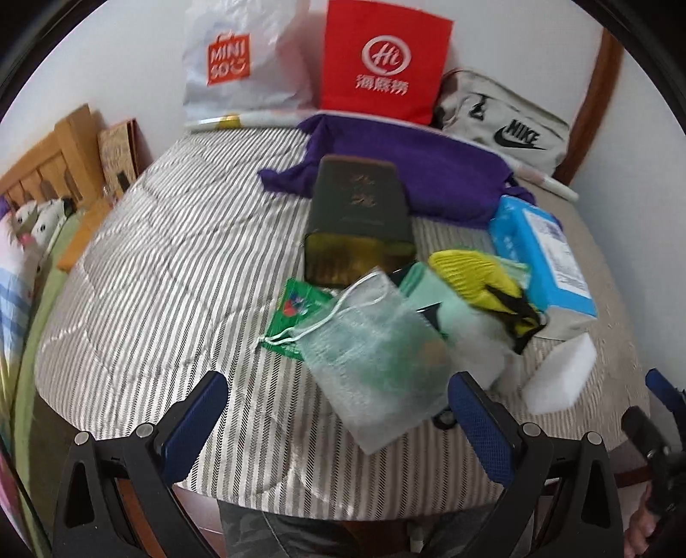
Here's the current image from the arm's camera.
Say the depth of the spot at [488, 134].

39.6 centimeters

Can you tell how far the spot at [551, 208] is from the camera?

38.8 centimeters

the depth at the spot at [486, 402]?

7.9 centimeters

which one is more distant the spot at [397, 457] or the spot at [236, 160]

the spot at [236, 160]

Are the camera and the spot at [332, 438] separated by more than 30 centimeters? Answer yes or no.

no

